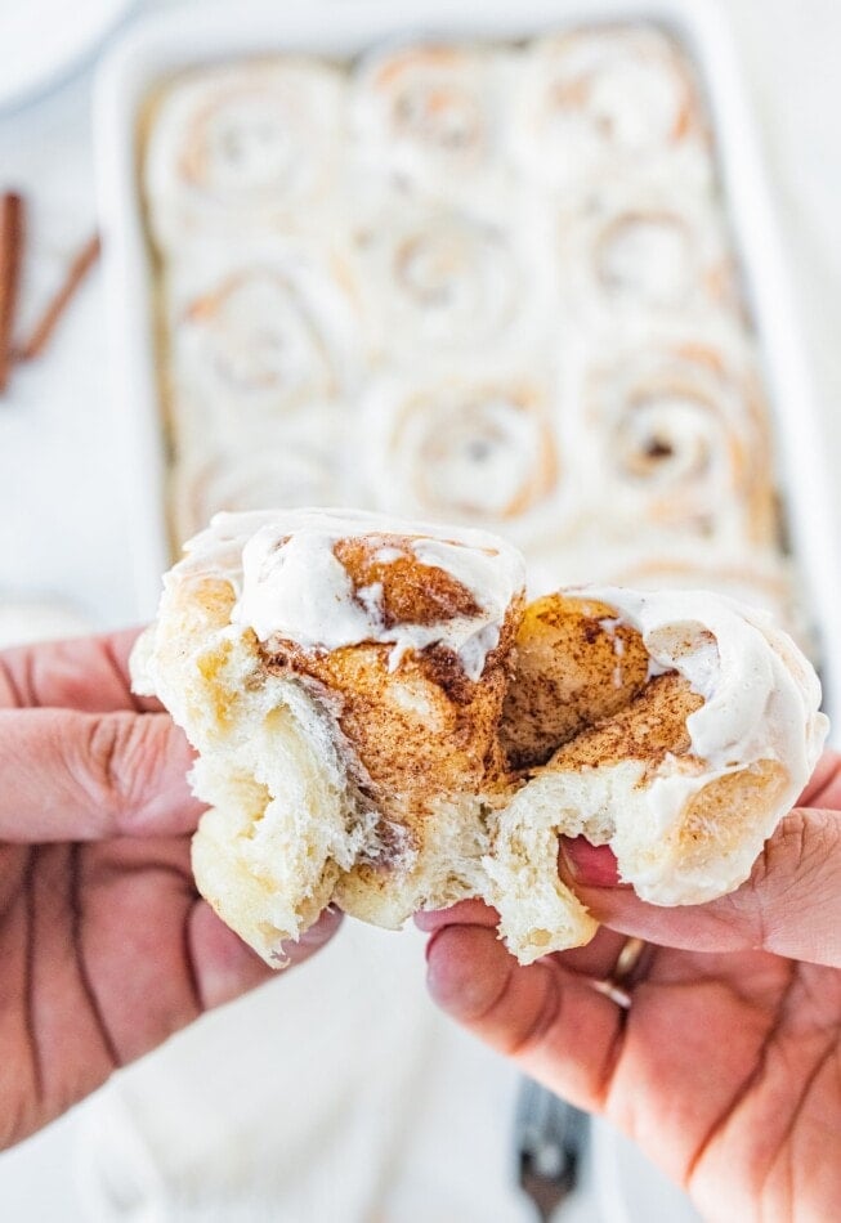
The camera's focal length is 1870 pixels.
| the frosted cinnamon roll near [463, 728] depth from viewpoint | 320 millimetres. |
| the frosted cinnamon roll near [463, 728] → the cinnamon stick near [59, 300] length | 322 millimetres. |
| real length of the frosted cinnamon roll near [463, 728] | 120 millimetres. |
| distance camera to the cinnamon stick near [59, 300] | 594 millimetres. |
